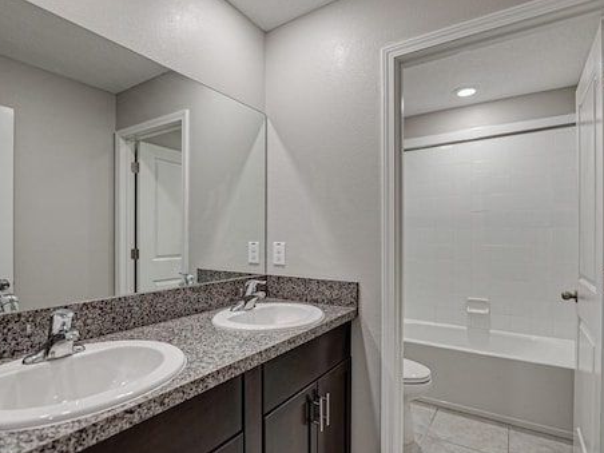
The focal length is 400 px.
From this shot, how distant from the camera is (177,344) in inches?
49.0

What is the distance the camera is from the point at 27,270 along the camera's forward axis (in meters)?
1.17

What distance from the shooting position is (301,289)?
78.4 inches

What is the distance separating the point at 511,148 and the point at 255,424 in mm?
2879

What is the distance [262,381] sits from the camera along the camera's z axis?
1.24 meters

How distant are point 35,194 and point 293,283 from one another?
1191 mm

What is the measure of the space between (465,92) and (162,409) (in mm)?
2930

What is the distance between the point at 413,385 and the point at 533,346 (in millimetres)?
1386

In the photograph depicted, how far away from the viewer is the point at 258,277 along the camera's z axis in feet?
6.84

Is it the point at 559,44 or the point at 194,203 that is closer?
the point at 194,203

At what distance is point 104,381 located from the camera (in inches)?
43.9

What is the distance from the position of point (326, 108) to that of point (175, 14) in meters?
0.76

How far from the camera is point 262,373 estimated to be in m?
1.24

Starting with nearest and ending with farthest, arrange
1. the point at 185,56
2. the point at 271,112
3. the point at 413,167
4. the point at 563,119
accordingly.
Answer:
the point at 185,56, the point at 271,112, the point at 563,119, the point at 413,167

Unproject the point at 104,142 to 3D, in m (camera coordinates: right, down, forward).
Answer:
(-0.71, -0.30, 1.42)

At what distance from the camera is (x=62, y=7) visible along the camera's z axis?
128cm

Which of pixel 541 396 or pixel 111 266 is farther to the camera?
pixel 541 396

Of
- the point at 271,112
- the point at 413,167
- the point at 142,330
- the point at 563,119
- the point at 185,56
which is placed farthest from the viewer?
the point at 413,167

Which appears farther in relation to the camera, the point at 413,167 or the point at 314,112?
the point at 413,167

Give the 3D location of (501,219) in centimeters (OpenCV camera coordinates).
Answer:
(153, -4, 321)

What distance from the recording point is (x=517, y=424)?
243cm

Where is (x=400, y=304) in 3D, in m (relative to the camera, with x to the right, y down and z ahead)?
(0.42, 0.34, 1.76)

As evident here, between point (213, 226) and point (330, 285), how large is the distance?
2.08 ft
